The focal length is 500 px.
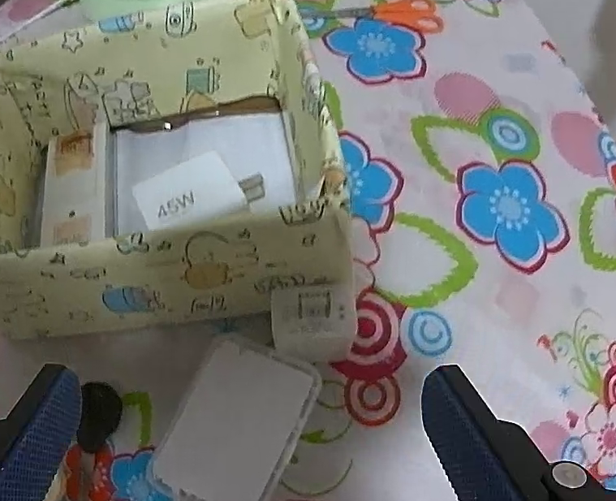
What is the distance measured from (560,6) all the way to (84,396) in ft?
2.64

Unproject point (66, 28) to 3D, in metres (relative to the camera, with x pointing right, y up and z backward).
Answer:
(-0.232, 0.218, -0.414)

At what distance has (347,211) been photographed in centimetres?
20.2

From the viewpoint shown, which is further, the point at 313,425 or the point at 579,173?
the point at 579,173

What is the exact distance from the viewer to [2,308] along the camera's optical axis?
0.716 feet

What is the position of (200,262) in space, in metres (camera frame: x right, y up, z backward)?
(-0.044, -0.005, -0.205)

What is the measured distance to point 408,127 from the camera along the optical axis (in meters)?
0.35

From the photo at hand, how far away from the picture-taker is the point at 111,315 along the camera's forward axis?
0.24m

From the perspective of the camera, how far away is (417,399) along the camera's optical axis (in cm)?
25.9

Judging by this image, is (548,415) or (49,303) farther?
(548,415)

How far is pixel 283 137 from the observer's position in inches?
13.01

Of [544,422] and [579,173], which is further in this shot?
[579,173]

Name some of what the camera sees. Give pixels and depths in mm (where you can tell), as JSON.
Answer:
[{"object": "clear plastic case", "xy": [234, 442]}, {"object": "black key", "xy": [101, 414], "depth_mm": 247}, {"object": "pale yellow patterned box", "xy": [157, 284], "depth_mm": 216}, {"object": "small white box", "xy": [312, 321], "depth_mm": 233}]

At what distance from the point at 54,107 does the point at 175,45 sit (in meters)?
0.09

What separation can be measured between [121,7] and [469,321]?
1.297 feet

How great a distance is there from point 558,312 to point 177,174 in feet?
0.81

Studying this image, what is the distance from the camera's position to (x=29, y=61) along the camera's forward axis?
10.14 inches

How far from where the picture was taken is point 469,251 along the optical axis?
0.30m
